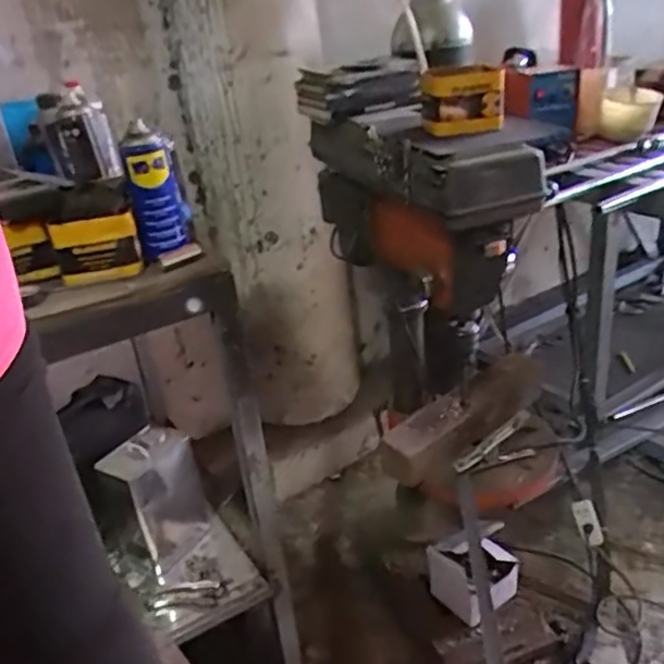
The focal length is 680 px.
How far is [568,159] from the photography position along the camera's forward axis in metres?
1.83

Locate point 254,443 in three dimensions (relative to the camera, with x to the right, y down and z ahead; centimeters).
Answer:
(-13.4, 19.2, 117.1)

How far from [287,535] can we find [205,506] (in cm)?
54.3

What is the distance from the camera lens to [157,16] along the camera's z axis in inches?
68.09

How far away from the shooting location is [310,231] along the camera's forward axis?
1939mm

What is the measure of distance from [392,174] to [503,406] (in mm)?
560

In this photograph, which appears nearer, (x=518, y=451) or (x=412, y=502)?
(x=518, y=451)

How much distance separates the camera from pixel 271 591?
1.31 metres

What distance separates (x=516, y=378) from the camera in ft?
4.79

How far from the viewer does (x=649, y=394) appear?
2.26 m

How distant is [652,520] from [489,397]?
0.86 m

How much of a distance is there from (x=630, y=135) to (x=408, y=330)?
3.400 feet

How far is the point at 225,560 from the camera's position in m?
1.34

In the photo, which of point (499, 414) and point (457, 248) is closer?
point (457, 248)

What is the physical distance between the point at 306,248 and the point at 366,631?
40.78 inches

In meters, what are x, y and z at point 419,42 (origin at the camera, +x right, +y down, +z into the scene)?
(0.237, -0.783, 1.844)

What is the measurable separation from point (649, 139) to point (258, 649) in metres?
1.69

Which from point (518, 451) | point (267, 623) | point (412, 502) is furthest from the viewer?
point (412, 502)

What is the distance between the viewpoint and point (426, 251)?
1188 mm

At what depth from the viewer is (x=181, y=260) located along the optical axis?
1.01 metres

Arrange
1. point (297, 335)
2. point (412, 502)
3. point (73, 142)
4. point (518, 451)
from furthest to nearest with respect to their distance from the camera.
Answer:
point (297, 335), point (412, 502), point (518, 451), point (73, 142)

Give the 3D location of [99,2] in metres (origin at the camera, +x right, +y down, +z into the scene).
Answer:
(-0.545, -0.772, 1.595)

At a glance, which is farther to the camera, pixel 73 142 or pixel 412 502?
pixel 412 502
